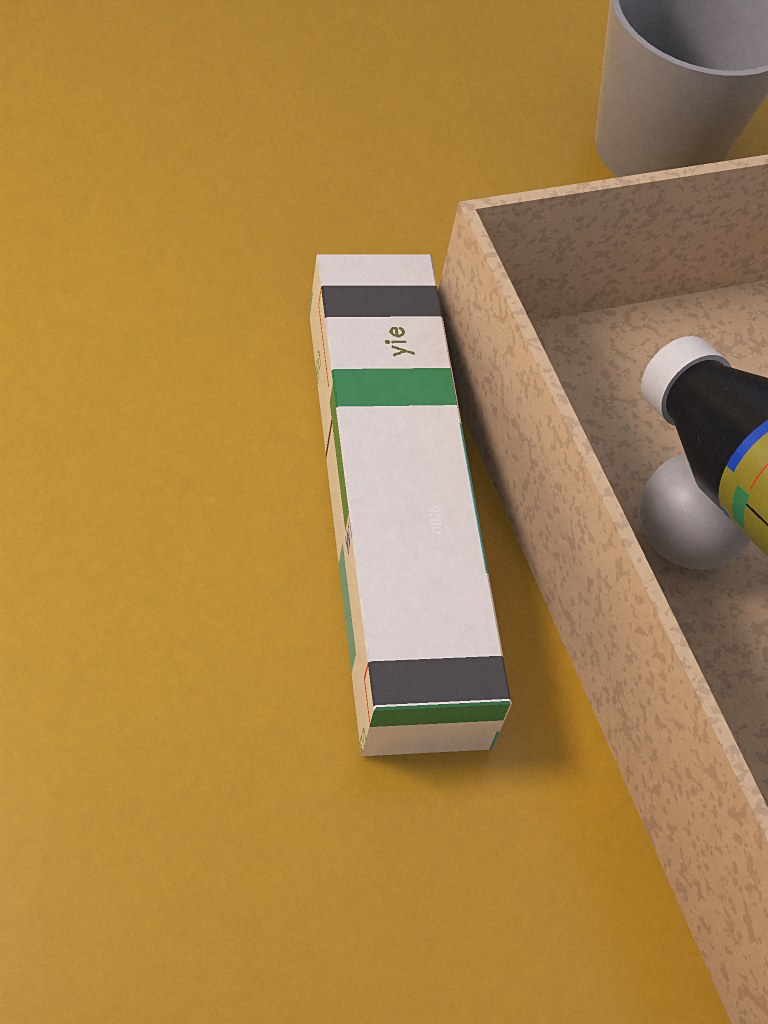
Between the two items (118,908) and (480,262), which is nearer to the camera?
(118,908)

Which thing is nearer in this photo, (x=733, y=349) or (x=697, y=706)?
(x=697, y=706)

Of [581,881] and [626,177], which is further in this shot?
[626,177]

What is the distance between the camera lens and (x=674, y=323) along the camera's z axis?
64.0 centimetres

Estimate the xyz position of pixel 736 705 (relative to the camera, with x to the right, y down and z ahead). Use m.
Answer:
(0.124, 0.068, 0.542)

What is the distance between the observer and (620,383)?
61.8 centimetres

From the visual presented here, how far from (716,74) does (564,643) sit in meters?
0.24

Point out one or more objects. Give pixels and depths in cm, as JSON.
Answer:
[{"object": "box", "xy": [404, 511], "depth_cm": 53.0}]

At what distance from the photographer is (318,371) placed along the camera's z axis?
0.60 metres

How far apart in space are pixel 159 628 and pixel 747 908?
0.703 feet

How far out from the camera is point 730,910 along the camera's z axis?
18.34 inches

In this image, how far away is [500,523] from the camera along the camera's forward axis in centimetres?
57.6

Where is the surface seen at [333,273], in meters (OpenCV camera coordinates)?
(-0.019, -0.091, 0.587)

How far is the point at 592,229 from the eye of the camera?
0.59 meters

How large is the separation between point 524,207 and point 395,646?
177 mm

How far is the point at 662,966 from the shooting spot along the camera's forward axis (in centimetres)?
48.8

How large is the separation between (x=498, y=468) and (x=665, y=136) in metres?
0.18

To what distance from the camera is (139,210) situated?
641mm
